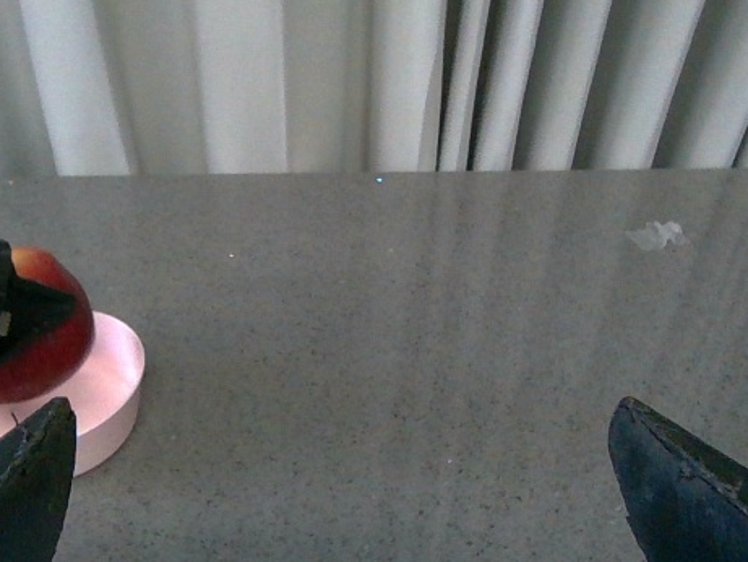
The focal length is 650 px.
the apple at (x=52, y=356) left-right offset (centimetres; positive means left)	13.7
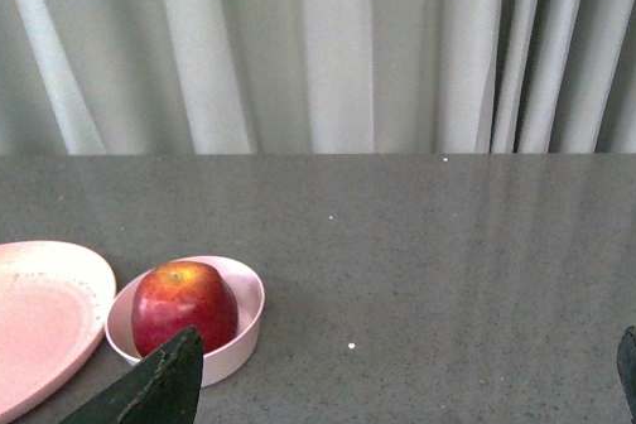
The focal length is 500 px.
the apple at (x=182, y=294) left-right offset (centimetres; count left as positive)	14.3
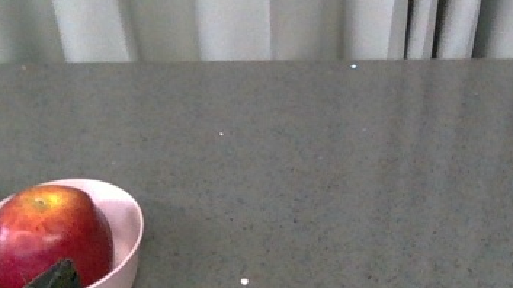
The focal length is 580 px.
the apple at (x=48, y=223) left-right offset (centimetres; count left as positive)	14.7
